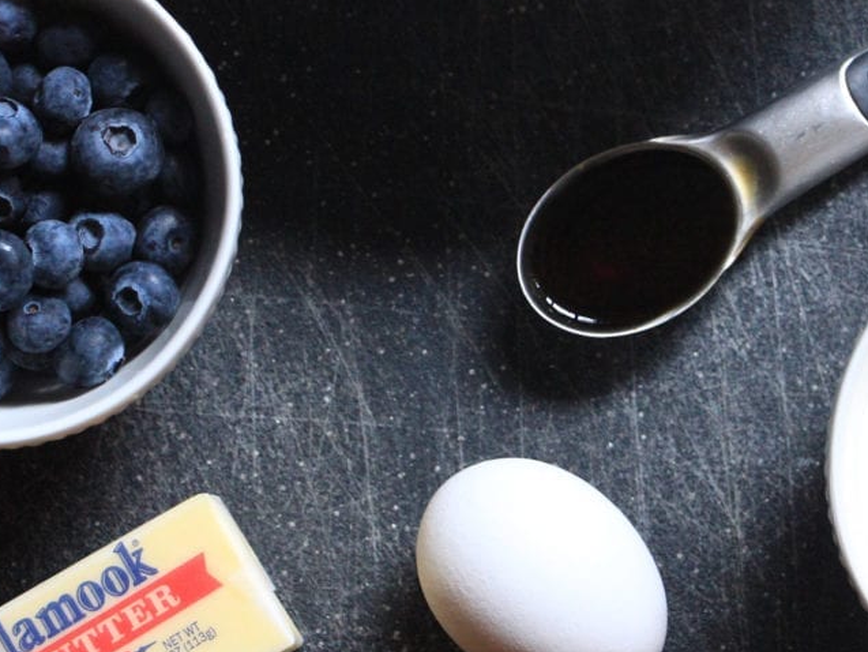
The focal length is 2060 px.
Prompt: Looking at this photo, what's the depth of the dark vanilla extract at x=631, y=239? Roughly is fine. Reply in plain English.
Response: 0.44 m, roughly.

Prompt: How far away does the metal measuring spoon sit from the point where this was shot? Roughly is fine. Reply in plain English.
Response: 0.43 m or so.

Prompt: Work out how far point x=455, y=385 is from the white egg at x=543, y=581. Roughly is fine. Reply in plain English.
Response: Estimated: 0.06 m.

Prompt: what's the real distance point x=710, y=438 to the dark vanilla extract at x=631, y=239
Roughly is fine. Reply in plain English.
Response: Close to 0.05 m.

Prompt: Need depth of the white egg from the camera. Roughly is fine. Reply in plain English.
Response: The depth is 0.40 m.

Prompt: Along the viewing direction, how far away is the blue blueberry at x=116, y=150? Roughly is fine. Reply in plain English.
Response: Maybe 0.39 m.

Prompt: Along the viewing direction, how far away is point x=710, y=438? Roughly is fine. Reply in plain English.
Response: I'd say 0.44 m.

